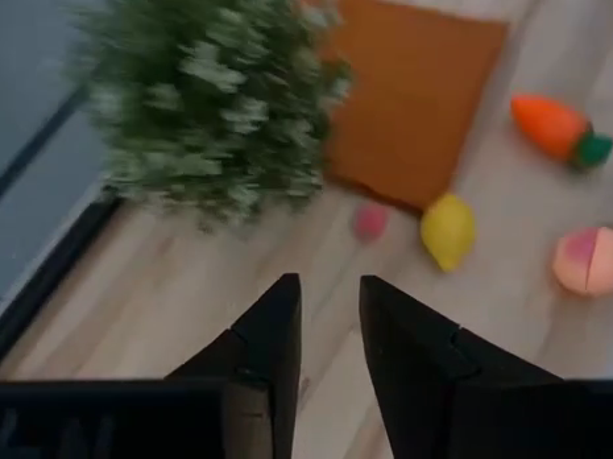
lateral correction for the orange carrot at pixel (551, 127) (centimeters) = right: 22
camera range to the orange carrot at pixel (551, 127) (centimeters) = 37
